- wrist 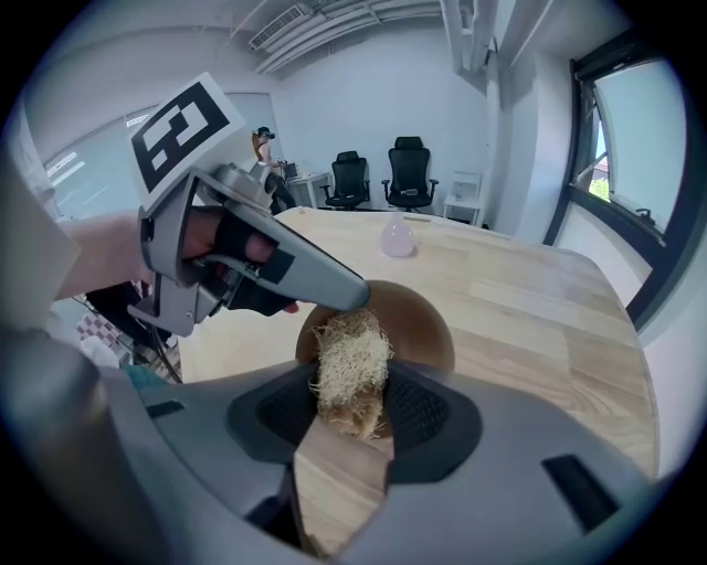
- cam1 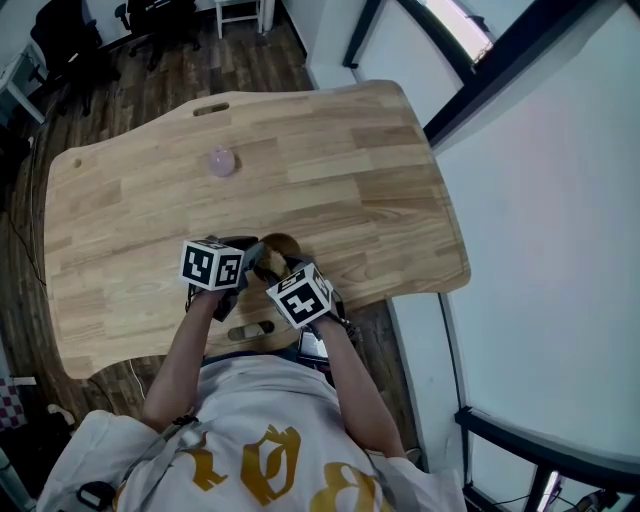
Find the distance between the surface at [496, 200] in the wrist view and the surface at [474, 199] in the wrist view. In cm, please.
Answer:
27.1 centimeters
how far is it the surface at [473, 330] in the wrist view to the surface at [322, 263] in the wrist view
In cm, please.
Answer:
24.0 centimeters
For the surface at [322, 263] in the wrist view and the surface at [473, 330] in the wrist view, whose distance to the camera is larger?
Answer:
the surface at [473, 330] in the wrist view
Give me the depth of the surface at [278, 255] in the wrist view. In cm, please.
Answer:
8.2 centimeters
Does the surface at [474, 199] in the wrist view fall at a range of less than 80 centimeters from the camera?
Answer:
no
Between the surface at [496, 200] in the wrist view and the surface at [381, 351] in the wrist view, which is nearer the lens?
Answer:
the surface at [381, 351] in the wrist view
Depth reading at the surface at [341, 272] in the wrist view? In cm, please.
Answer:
10.2 centimeters
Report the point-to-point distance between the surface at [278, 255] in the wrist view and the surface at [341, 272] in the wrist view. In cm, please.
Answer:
3.8 centimeters
